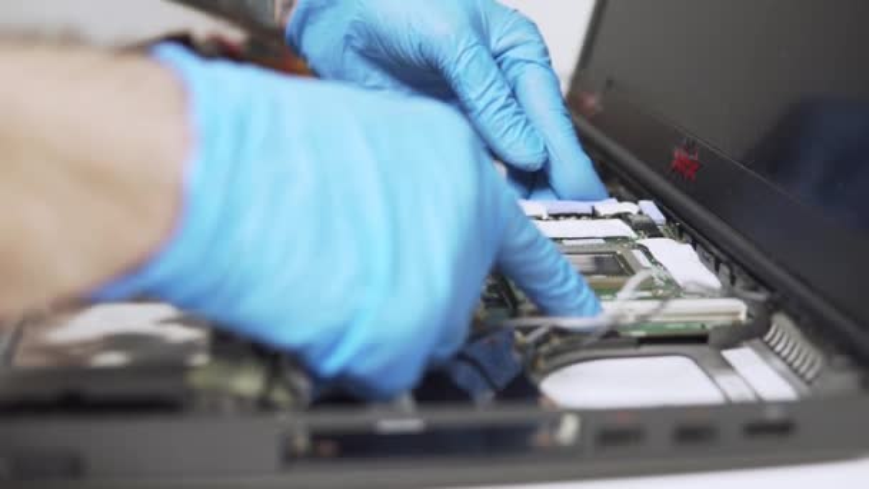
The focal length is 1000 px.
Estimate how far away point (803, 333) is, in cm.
51.1
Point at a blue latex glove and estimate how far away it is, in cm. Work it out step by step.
Pixel: (342, 226)
Opposite edges: (187, 175), (595, 308)
Size in the image = sqrt((595 - 187)^2 + (308 - 175)^2) = 429 px
Real size: about 18.0 cm
Depth = focal length * real size / size in the image = 1000 * 18.0 / 429 = 42.0 cm
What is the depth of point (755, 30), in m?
0.61
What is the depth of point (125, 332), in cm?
46.0
